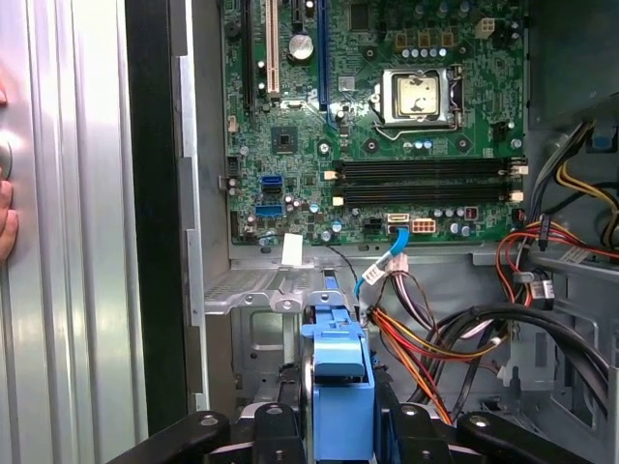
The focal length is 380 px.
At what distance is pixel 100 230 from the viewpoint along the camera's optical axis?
1.134ft

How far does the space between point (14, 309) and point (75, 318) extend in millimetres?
58

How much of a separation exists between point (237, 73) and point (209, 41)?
0.034 m

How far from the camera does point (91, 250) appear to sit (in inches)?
13.66

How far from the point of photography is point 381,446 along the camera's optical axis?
0.118 metres

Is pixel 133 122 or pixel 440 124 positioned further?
pixel 440 124

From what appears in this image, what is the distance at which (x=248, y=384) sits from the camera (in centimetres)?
34.4

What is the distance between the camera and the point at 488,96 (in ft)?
1.022

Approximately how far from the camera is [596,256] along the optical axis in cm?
27.5

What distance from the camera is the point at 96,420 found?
0.356 m

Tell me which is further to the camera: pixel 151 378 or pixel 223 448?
pixel 151 378

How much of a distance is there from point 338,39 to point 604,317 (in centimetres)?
27.5

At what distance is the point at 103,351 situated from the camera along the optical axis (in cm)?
35.2

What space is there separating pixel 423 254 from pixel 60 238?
0.327 m

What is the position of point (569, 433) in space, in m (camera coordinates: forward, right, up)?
(0.267, 0.183, -0.139)

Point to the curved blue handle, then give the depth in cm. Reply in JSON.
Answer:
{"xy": [337, 368], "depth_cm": 12.6}

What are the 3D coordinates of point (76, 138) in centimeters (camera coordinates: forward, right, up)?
(34.1, -20.9, 8.8)

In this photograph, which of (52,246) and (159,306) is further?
(52,246)
